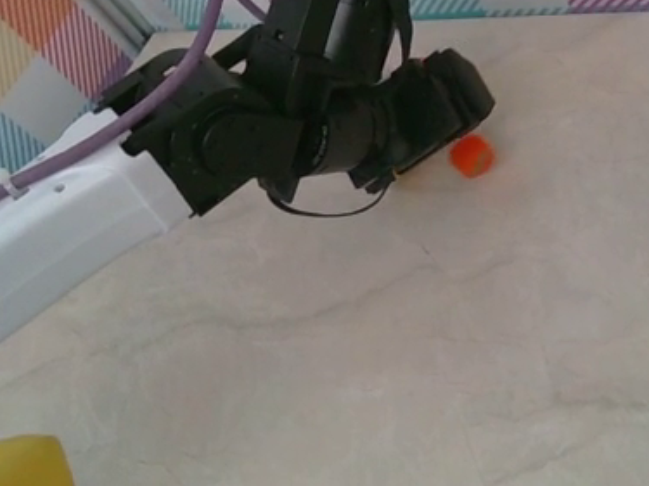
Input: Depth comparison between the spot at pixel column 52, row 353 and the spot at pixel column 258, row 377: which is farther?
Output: the spot at pixel column 52, row 353
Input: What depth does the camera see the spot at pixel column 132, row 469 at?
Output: 55.2 cm
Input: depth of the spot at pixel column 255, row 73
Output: 38.5 cm
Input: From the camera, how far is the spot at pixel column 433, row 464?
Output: 43.6 cm
